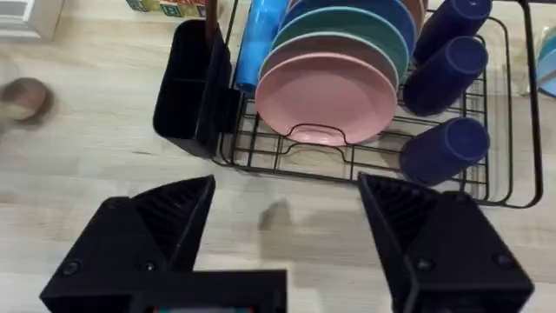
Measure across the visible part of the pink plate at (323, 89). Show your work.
Actual size ≈ 17.0 cm
Edge pixels: (257, 90), (395, 106)
Apparent size = √((395 − 257)² + (106 − 90)²) = 139 px
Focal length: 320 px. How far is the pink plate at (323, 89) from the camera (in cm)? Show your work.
Distance = focal length × actual size ÷ apparent size = 320 × 17.0 ÷ 139 = 39.1 cm
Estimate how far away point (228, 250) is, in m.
0.441
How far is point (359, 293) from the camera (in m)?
0.426
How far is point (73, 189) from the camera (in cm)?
46.6
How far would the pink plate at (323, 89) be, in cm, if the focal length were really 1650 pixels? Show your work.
Distance = focal length × actual size ÷ apparent size = 1650 × 17.0 ÷ 139 = 201.8 cm
